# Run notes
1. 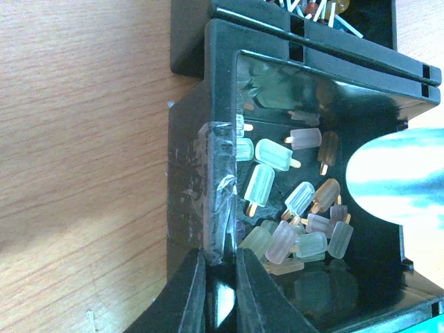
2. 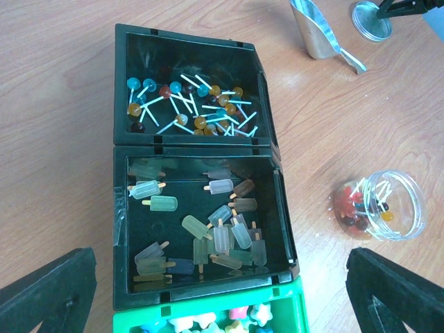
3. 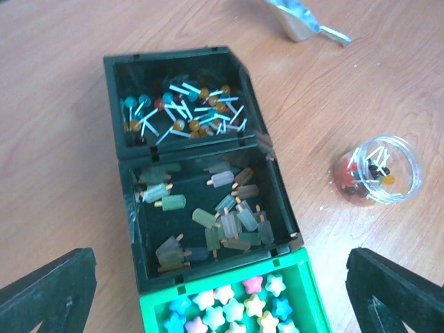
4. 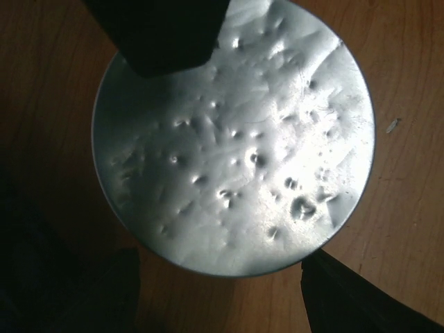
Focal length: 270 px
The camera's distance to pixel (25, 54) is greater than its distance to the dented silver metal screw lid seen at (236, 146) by 77 mm.
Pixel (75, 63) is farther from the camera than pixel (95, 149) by 75 mm.
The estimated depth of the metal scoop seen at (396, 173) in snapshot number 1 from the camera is 148 mm.
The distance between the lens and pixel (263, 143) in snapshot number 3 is 304 mm.
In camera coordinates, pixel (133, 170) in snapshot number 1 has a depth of 147 mm.
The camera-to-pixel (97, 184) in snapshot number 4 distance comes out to 151 mm.
